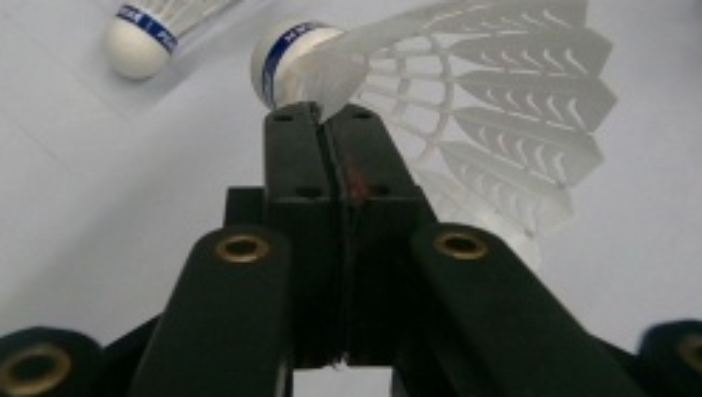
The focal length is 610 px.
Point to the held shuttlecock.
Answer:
(483, 77)

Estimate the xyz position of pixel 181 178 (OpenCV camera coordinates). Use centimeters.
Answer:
(-6.6, -0.8, 23.3)

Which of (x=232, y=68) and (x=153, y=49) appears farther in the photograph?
(x=232, y=68)

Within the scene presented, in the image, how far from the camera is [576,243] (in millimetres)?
265

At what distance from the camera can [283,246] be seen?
80 mm

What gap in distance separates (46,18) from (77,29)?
14 mm

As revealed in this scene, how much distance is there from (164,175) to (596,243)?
179 millimetres

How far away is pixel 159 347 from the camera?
6.1 cm

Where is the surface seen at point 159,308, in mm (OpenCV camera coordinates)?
(-69, 40, 214)

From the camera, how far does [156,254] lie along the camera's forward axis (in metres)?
0.220

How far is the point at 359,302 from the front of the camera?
0.090 m

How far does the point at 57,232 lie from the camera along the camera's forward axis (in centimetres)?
21.4

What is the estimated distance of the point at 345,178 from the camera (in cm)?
9.6

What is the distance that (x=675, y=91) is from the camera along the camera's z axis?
12.03 inches

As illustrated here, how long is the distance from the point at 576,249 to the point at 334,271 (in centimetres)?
19.8

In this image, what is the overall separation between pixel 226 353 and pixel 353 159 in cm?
4.8

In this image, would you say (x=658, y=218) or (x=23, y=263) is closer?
(x=23, y=263)

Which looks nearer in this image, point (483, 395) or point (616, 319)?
point (483, 395)
